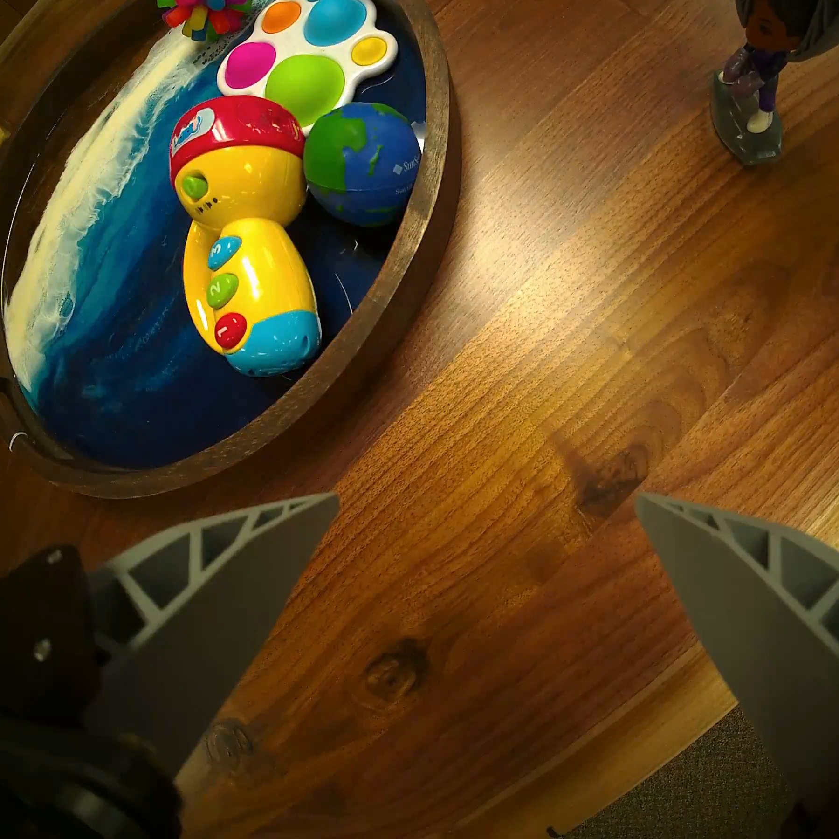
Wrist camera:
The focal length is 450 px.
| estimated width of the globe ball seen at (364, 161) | 6cm |
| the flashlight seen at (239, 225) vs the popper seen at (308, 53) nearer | the flashlight |
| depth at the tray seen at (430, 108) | 24cm |
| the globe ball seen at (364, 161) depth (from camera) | 21cm |
